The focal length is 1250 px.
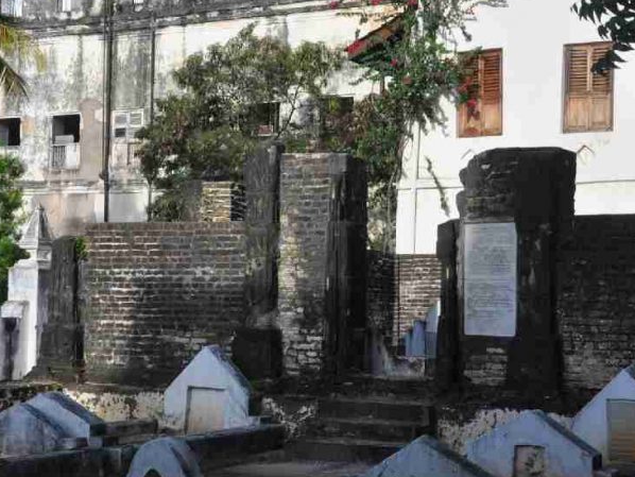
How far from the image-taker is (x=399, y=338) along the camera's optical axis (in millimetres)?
21694

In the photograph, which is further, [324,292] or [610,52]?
[324,292]

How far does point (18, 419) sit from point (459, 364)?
4.46 metres

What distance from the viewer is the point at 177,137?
27.2m

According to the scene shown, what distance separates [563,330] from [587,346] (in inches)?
11.5

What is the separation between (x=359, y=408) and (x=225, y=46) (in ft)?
53.8

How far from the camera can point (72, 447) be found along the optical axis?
11.2 m

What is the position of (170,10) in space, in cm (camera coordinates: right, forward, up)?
(-370, 3164, 574)

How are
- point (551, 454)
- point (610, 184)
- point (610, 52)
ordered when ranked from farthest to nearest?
point (610, 184)
point (551, 454)
point (610, 52)

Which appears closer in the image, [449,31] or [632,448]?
[632,448]

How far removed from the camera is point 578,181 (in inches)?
858

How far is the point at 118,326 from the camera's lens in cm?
1518

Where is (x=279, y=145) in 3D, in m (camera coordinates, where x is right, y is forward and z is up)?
(-0.43, 14.42, 1.07)

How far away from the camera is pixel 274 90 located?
2737cm

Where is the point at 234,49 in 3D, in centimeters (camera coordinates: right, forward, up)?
(-184, 2783, 419)

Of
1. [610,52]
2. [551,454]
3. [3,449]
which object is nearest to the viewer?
[610,52]

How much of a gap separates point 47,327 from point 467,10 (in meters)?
10.5

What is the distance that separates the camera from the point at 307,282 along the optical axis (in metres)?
14.0

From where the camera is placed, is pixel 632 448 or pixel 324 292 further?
pixel 324 292

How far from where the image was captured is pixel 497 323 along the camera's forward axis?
12695 millimetres

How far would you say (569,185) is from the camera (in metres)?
12.7

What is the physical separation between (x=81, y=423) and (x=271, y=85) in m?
16.6

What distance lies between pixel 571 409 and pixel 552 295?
1148mm
